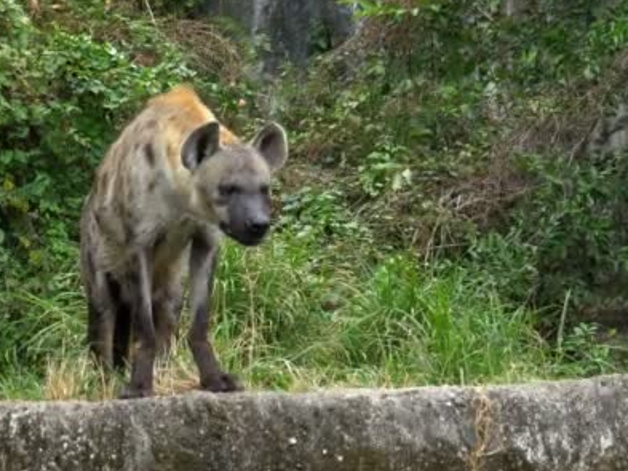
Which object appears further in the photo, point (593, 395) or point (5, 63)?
point (5, 63)

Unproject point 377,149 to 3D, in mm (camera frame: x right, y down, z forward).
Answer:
(324, -438, 18398)

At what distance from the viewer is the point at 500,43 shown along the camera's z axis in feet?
56.2

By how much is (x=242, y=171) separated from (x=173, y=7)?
35.8 ft

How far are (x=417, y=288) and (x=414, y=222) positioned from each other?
221 centimetres

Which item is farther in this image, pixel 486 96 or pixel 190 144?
pixel 486 96

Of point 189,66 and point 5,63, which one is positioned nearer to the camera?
point 5,63

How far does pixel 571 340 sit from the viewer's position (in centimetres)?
1513

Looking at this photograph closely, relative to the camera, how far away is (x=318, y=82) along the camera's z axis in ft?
67.3

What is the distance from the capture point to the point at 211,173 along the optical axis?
1122 centimetres

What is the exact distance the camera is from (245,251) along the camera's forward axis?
15786 millimetres

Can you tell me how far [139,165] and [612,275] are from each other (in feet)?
15.9

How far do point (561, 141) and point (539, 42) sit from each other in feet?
2.11

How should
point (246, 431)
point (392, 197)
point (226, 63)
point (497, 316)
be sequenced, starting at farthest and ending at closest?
1. point (226, 63)
2. point (392, 197)
3. point (497, 316)
4. point (246, 431)

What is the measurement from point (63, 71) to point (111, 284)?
16.1 feet

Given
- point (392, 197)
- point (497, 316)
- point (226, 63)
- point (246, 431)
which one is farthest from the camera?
point (226, 63)

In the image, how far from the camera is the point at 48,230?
1645 cm

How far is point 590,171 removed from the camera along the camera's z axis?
15.9 m

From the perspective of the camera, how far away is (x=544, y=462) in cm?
1051

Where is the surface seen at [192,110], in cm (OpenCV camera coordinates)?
(-40, -41, 1185)

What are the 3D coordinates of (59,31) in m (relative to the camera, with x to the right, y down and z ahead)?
(-1.26, -1.01, 17.91)

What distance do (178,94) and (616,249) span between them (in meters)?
4.13

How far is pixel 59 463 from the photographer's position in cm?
978
